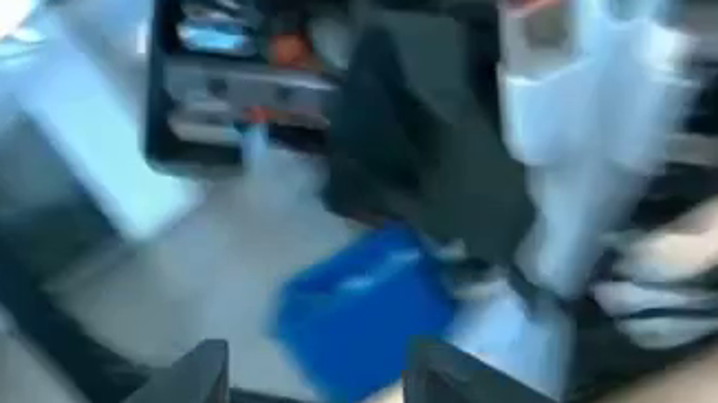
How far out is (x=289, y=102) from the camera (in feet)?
0.71

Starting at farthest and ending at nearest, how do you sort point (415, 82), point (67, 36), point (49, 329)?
point (67, 36)
point (49, 329)
point (415, 82)

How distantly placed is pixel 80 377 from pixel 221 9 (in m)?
0.42

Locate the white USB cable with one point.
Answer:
[578, 86]

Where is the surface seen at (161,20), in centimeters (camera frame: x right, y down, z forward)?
(-5.8, -5.2, 20.2)

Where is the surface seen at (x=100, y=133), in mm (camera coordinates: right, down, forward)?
(-1846, -491, 4844)

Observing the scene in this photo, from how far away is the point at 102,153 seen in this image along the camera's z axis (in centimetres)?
486.3

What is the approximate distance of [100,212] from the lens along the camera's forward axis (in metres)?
4.93

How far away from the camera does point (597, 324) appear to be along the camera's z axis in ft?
1.90

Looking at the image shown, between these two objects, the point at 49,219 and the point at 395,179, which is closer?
the point at 395,179

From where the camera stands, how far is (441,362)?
94 mm

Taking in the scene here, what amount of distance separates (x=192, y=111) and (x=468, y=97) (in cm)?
8.3

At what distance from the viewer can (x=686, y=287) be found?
60.3cm

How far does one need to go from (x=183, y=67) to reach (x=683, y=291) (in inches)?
20.05

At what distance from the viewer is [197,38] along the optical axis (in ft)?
0.69

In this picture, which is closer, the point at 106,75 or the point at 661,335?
the point at 661,335

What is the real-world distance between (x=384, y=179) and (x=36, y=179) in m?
5.08

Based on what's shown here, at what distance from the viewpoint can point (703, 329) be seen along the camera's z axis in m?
0.57
